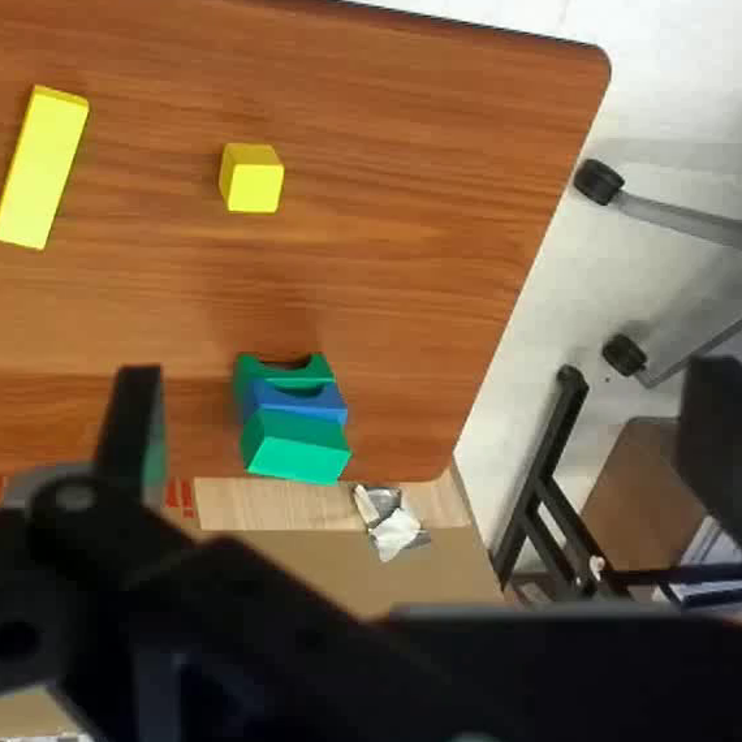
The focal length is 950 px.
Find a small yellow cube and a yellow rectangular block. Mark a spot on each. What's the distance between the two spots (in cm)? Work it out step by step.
Small yellow cube: at (249, 176), depth ≈ 51.9 cm
Yellow rectangular block: at (52, 124), depth ≈ 50.6 cm
Offset in the image plane ≈ 10.7 cm
Depth offset = 51.9 − 50.6 = 1.3 cm
Total distance = √(offset in the image plane² + depth offset²) = √(10.7² + 1.3²) = 10.8 cm
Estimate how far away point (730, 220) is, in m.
1.384
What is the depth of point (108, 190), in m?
0.551
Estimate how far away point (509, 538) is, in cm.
179.7
